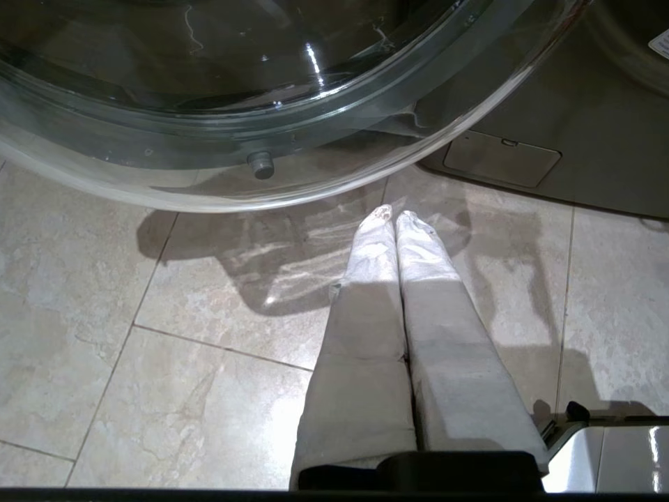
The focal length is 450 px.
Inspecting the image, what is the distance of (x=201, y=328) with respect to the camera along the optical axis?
27.93 inches

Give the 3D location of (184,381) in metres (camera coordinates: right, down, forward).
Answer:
(-0.224, 0.195, 0.682)

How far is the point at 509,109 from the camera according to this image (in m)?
0.608

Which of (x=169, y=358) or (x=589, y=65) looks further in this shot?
(x=169, y=358)

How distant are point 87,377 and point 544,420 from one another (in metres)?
0.688

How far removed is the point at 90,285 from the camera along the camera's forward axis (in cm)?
72.9

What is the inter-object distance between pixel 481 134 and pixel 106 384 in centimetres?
67.2

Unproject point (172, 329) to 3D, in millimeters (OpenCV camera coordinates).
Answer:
(-250, 121, 708)

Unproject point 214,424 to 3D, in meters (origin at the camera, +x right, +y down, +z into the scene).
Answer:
(-0.173, 0.253, 0.660)

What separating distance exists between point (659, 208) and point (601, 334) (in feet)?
0.780

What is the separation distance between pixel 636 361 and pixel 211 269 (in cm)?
69.4

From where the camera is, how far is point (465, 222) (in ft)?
2.556

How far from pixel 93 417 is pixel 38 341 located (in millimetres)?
151

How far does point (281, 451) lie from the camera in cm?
64.6

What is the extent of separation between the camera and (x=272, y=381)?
682 mm

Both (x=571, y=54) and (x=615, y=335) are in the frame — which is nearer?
(x=571, y=54)

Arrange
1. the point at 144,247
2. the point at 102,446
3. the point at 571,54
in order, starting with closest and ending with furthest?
the point at 571,54 → the point at 102,446 → the point at 144,247

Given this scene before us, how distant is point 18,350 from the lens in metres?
0.702

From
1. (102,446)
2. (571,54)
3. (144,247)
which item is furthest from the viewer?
(144,247)

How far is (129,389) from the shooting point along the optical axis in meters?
0.678

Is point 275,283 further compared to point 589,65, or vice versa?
point 275,283

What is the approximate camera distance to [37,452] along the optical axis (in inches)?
25.71

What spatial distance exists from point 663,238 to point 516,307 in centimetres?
30.3
